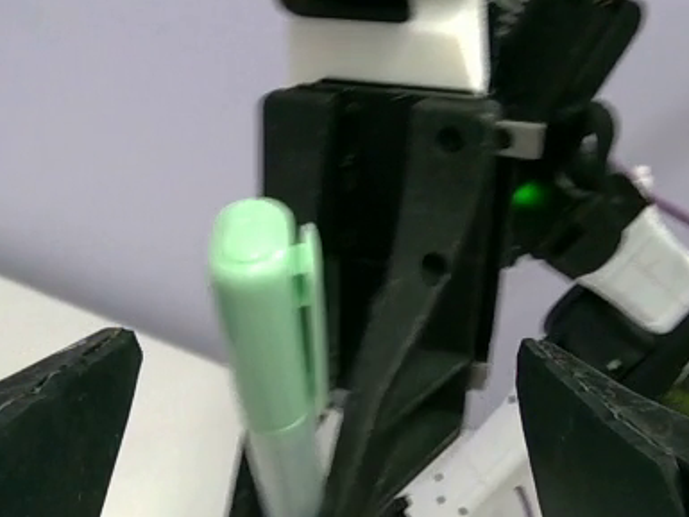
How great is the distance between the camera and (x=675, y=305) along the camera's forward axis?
18.36 inches

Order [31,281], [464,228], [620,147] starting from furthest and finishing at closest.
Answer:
[31,281] > [620,147] > [464,228]

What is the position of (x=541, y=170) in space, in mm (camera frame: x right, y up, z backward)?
(84, 37, -298)

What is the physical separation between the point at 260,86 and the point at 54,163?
27.3cm

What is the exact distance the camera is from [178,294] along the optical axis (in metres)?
0.900

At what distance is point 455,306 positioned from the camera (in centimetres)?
20.2

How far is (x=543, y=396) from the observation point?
0.417ft

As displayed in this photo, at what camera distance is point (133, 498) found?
27.69 inches

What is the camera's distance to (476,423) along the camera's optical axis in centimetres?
92.3

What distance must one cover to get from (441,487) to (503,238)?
0.445 metres

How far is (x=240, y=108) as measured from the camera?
76.6cm

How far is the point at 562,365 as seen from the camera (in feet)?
0.397

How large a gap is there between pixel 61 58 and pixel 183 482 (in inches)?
18.66

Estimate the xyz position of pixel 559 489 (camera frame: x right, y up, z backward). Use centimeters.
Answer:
(3.6, -3.9, -11.7)

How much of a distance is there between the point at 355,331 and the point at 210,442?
25.43 inches

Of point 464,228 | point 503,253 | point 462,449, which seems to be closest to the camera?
point 464,228

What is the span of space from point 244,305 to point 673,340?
44.7 cm

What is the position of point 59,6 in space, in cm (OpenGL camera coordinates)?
(-29.6, 26.3, -73.5)

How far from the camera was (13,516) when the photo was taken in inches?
3.88

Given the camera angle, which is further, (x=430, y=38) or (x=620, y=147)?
(x=620, y=147)

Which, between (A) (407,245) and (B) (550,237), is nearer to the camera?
(A) (407,245)

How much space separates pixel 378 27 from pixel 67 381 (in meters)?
0.133

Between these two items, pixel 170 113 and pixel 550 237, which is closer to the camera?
pixel 550 237
